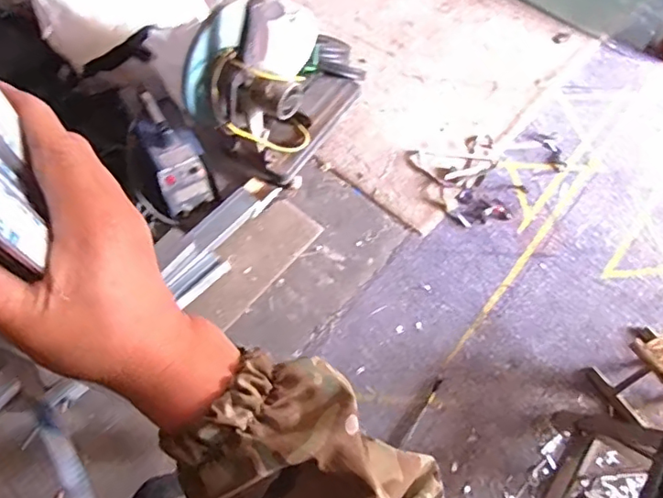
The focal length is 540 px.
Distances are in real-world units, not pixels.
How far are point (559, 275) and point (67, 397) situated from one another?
4.719 ft

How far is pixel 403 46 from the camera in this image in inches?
81.61

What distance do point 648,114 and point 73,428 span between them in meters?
2.056

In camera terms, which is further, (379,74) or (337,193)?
(379,74)

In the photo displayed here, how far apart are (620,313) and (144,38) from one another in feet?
5.820

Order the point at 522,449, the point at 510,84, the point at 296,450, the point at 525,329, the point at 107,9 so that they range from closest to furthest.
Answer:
the point at 296,450 → the point at 522,449 → the point at 525,329 → the point at 107,9 → the point at 510,84

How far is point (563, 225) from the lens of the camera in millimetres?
1725

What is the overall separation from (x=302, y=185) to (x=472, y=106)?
2.281 feet

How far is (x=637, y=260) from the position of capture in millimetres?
1683

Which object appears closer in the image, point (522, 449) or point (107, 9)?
point (522, 449)

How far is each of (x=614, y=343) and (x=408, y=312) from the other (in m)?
0.583

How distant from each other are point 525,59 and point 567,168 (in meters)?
0.505

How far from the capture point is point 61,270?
0.246 meters

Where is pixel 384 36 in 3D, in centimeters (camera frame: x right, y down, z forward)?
(20.8, -83.9, 209.8)

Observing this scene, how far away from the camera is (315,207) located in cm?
174.5

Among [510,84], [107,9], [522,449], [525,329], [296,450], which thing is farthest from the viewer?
[510,84]

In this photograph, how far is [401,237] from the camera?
1695 mm

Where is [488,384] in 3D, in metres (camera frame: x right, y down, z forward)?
(0.428, 0.367, 1.497)

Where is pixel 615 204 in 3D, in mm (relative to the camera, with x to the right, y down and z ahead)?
(927, -148, 1758)

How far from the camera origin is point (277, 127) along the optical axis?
176.1 cm

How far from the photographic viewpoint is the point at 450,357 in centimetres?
151.0

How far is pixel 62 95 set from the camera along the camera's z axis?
189.9 centimetres

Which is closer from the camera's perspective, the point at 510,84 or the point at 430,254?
the point at 430,254
